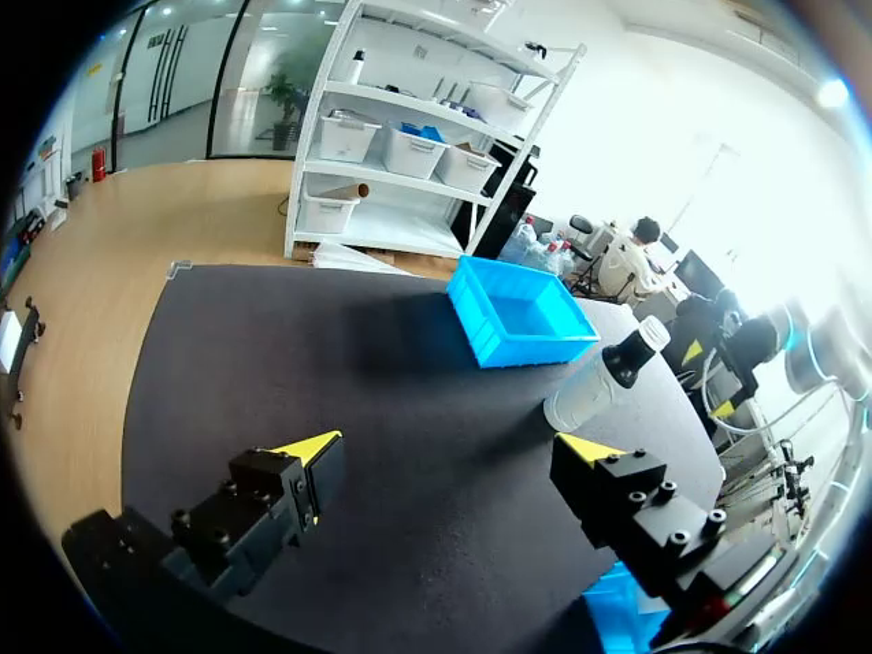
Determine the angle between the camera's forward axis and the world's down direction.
48°
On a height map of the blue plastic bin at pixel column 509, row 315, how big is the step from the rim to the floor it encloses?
2.6 in
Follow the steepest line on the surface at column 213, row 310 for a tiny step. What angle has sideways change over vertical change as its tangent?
90°
